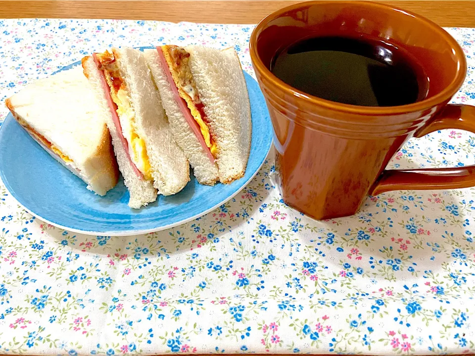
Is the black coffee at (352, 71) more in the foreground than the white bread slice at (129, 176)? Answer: yes
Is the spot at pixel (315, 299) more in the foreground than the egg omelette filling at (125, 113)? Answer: yes
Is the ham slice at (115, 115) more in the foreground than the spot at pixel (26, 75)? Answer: yes
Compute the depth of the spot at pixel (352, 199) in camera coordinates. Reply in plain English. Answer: The spot at pixel (352, 199) appears at a camera distance of 30.3 cm.
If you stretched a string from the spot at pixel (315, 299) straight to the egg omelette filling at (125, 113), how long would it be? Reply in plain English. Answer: Going straight from the spot at pixel (315, 299) to the egg omelette filling at (125, 113) covers 17.5 cm.
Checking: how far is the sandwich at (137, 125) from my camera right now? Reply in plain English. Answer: From the lens, the sandwich at (137, 125) is about 33.5 cm away.
